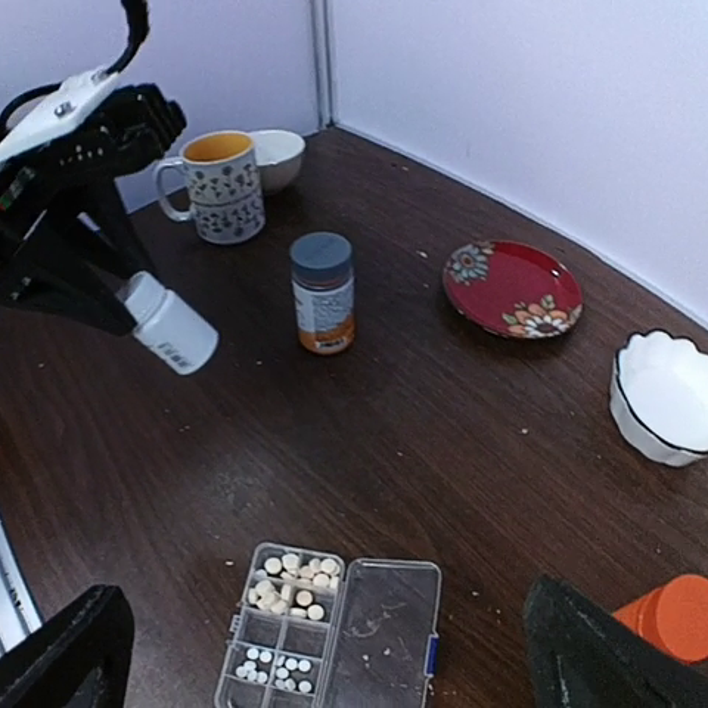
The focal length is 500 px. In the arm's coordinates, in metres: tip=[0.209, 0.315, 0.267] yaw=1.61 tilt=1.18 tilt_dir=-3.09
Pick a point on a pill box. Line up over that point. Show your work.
Pill box: pixel (369, 652)
Spot straight below the gripper: (347, 698)
Error right in the picture ≈ 0.015 m
Error up in the picture ≈ 0.033 m
Picture right, in the arm's axes = (cos(yaw), sin(yaw)) = (cos(1.61), sin(1.61)) = (-0.039, 0.999)
Picture up, in the arm's axes = (-sin(yaw), cos(yaw)) = (-0.999, -0.039)
Move = error right × picture right + error up × picture up = 0.015 × (-0.039, 0.999) + 0.033 × (-0.999, -0.039) = (-0.034, 0.014) m
Target = tip + move = (0.209, 0.315) + (-0.034, 0.014) = (0.175, 0.329) m
Length of the move = √((-0.034)² + 0.014²) = 0.037 m
Lined up before the move (within 0.02 m)? 0.037 ≥ 0.02, so no
